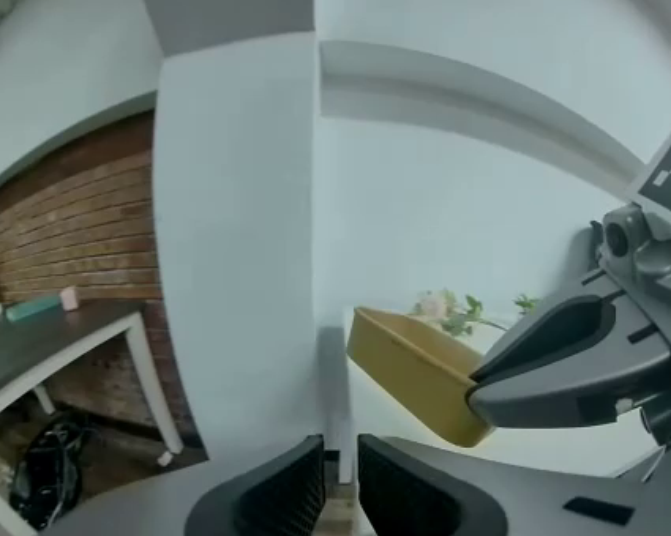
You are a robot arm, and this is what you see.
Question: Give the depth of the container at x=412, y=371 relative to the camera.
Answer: Around 15.3cm.

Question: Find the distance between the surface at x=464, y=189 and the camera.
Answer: Around 73.0cm.

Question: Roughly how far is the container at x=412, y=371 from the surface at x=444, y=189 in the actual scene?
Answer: Around 72.3cm.

